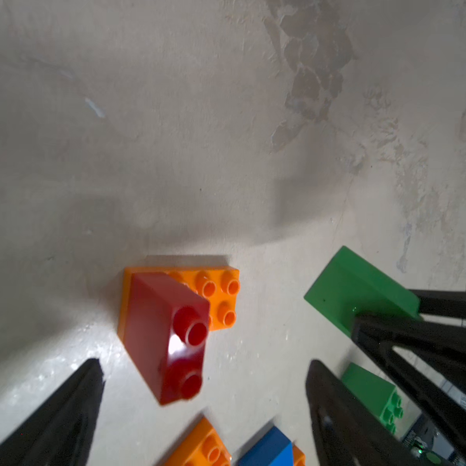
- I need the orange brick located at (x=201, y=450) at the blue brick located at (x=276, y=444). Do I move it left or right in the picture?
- Right.
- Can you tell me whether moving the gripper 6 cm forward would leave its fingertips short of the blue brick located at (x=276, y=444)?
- No.
